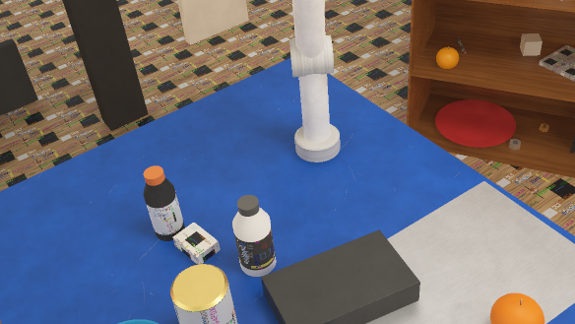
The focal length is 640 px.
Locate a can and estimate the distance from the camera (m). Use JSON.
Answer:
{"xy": [205, 310], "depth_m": 0.789}

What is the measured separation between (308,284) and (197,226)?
0.726ft

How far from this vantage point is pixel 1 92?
7.777 feet

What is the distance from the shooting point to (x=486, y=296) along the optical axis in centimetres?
89.7

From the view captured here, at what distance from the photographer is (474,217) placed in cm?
100.8

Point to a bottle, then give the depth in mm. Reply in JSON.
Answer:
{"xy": [253, 237], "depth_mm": 899}

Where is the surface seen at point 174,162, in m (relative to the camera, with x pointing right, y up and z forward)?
(-0.206, 0.000, 1.167)

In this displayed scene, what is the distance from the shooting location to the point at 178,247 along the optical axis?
3.296ft

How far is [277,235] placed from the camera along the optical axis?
1012mm

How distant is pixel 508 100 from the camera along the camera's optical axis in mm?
2174

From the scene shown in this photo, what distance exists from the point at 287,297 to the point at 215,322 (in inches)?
4.35

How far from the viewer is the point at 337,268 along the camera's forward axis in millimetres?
901

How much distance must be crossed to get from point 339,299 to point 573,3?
115.9cm

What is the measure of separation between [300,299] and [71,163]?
560mm

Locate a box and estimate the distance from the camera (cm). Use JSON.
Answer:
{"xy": [340, 291], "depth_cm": 87.2}

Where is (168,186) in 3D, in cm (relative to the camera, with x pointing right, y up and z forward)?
(-18.0, -3.7, 97.1)

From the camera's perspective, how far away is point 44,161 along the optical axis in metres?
2.19
